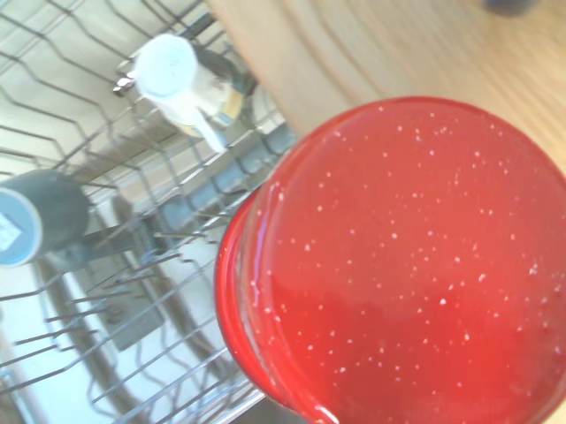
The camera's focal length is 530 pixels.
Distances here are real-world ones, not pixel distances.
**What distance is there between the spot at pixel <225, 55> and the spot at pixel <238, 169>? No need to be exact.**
0.11 m

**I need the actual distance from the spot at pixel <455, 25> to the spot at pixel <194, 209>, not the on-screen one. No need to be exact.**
0.37 m

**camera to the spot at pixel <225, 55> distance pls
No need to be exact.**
0.53 m

